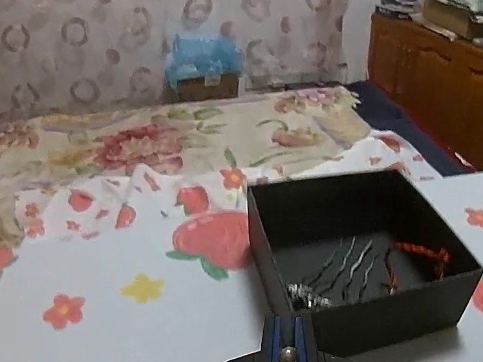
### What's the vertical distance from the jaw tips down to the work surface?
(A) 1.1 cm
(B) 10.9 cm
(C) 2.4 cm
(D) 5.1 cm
B

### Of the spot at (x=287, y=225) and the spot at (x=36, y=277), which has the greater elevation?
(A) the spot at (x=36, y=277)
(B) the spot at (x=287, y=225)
B

